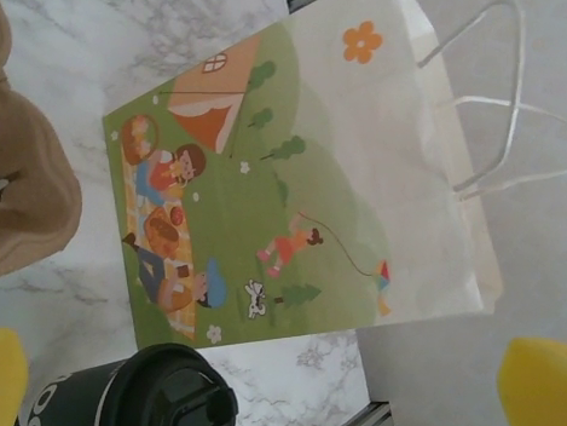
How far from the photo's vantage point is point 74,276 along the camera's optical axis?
352 millimetres

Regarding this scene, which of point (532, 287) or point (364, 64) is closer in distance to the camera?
point (364, 64)

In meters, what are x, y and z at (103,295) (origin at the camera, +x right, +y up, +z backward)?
(-0.144, -0.066, -0.370)

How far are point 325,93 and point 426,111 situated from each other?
6.5 cm

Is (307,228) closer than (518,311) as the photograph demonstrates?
Yes

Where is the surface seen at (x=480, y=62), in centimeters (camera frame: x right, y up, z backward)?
(29.9, 22.9, -73.0)

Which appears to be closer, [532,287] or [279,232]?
[279,232]

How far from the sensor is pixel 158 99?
1.233ft

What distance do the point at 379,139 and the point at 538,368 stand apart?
212mm

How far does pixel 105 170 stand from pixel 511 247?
1.877ft

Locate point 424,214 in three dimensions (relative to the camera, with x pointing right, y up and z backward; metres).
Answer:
(0.080, -0.001, -0.273)

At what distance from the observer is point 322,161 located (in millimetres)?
304

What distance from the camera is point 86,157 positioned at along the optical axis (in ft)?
1.273

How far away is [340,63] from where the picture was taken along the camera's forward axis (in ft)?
0.977

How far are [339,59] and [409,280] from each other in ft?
0.465

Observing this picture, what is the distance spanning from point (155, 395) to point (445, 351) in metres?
0.599

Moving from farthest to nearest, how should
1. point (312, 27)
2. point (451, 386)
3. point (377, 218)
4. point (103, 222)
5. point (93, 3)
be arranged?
point (451, 386), point (93, 3), point (103, 222), point (312, 27), point (377, 218)

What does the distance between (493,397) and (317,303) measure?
0.525 meters

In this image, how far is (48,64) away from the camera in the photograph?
377 millimetres

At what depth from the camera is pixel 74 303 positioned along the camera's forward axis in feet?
1.139

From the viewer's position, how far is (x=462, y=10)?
747 mm

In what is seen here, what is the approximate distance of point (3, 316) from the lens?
30.1 cm

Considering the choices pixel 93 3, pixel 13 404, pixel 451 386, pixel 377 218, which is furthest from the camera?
pixel 451 386
